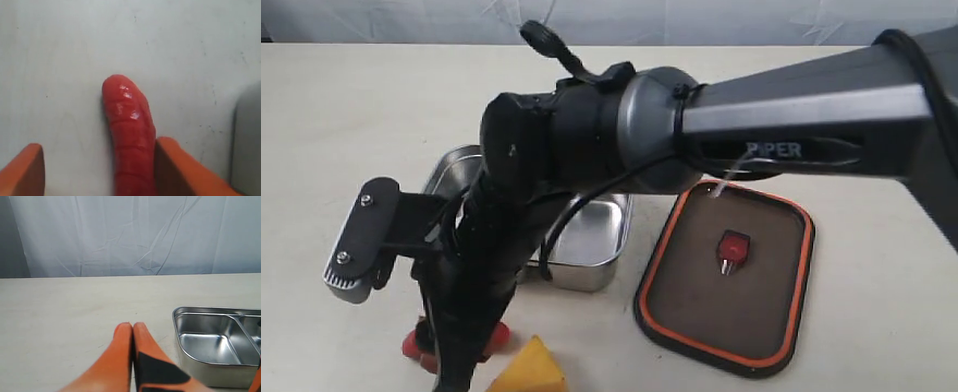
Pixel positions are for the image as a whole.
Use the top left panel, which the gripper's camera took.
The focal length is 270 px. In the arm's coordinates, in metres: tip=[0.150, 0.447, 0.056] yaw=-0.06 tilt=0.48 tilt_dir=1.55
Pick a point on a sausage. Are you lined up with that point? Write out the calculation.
Sausage: at (131, 149)
Spot straight below the gripper: (99, 148)
Error right in the picture ≈ 0.019 m
Error up in the picture ≈ 0.002 m
Picture right, in the arm's axes = (cos(yaw), sin(yaw)) = (cos(-0.06), sin(-0.06)) = (0.998, -0.060)
Picture up, in the arm's axes = (-sin(yaw), cos(yaw)) = (0.060, 0.998)
Move = error right × picture right + error up × picture up = 0.019 × (0.998, -0.060) + 0.002 × (0.060, 0.998) = (0.019, 0.001) m
Target = tip + move = (0.150, 0.447) + (0.019, 0.001) = (0.169, 0.448) m
Length of the move = √(0.019² + 0.001²) = 0.019 m
Lined up (within 0.02 m)? 0.019 < 0.02, so yes
